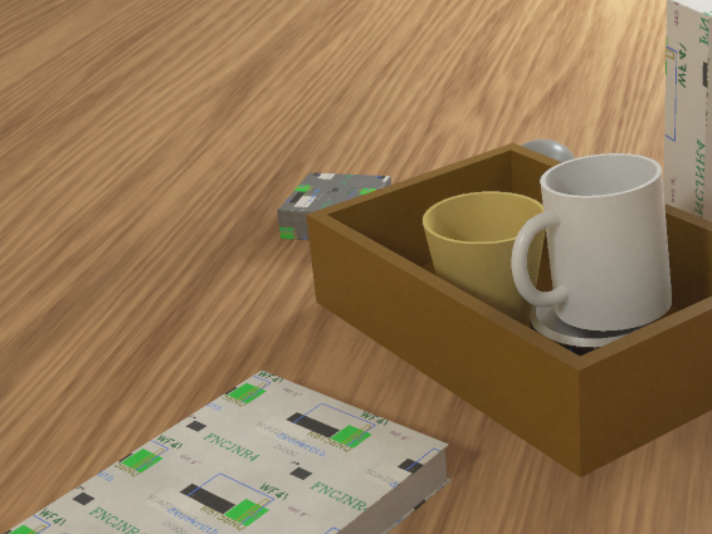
farther from viewpoint point (x=149, y=205) vs the cup near (x=489, y=259) ... Point (x=149, y=205).
camera depth of the mug near (x=601, y=243) ... 0.826 m.
point (x=172, y=528) depth estimate ... 0.730 m.
point (x=595, y=289) z-depth ... 0.841 m.
